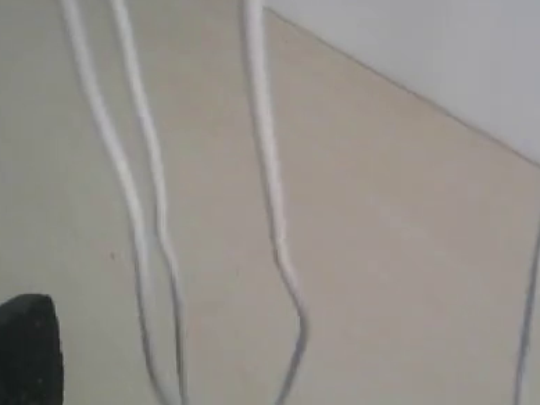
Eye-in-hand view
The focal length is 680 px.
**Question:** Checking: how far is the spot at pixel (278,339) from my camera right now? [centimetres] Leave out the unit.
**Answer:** 43.4

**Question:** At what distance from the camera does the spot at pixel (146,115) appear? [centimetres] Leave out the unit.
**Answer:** 56.2

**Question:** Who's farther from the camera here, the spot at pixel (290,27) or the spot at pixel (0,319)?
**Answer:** spot at pixel (290,27)

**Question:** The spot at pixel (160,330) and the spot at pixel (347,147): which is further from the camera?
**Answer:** spot at pixel (347,147)

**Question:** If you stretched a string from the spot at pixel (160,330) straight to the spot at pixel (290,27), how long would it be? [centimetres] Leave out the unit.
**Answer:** 32.8

